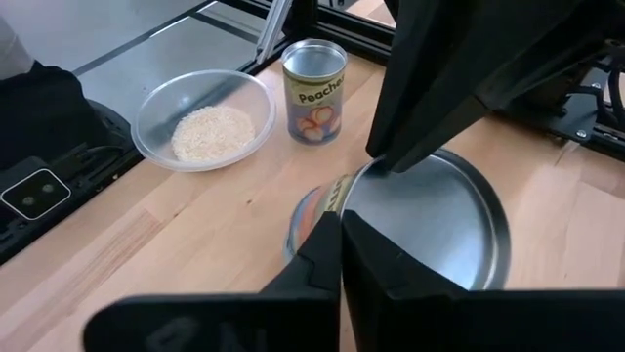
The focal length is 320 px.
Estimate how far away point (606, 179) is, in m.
0.352
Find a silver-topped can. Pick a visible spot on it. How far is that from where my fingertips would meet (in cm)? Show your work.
Where the fingertips would meet: at (342, 229), depth ≈ 10.9 cm
Silver-topped can: at (313, 58), depth ≈ 32.9 cm
Ahead = object depth - fingertip depth = 32.9 - 10.9 = 22.0 cm
Right of the fingertips ≈ -0.8 cm
Down from the fingertips ≈ -14.1 cm
Straight-line distance = √(ahead² + right² + down²) = √(22.0² + (-0.8)² + (-14.1)²) = 26.1 cm
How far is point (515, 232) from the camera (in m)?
0.315
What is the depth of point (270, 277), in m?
0.288
